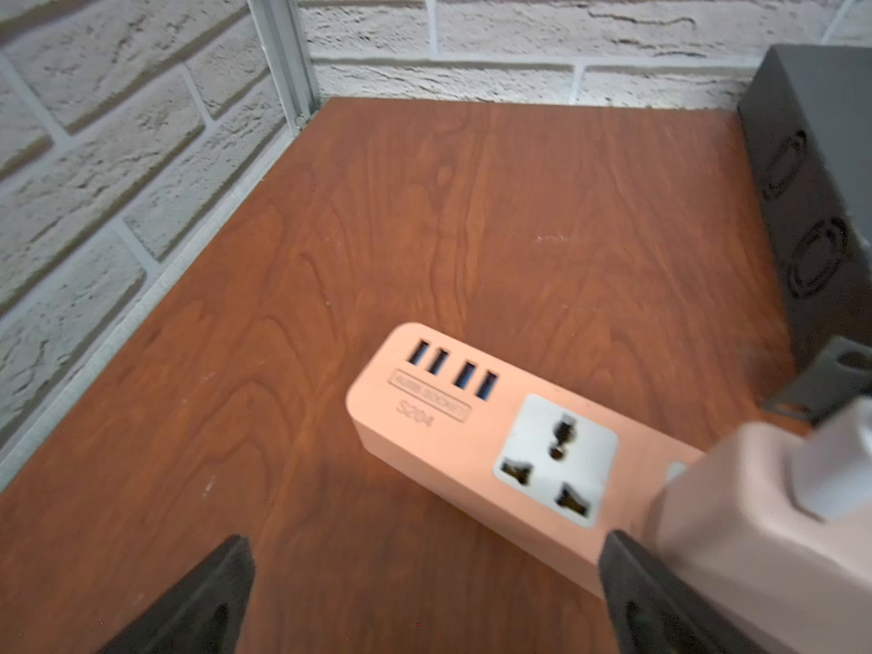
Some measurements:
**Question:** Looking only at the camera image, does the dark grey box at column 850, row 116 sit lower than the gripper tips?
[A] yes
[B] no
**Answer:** B

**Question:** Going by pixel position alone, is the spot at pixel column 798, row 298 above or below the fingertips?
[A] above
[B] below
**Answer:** A

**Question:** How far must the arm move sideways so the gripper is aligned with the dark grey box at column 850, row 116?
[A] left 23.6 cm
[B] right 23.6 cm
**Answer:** B

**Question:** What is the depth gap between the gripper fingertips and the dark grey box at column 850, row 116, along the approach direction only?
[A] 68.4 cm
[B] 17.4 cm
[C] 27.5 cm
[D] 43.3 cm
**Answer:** B

